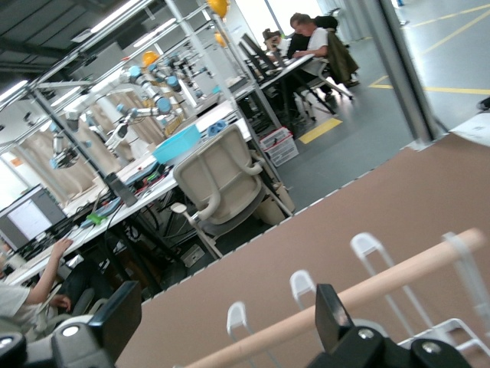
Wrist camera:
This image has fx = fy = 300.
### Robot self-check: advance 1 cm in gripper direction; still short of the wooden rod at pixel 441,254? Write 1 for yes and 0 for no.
1

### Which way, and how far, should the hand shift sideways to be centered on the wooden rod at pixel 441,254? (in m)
right 0.134

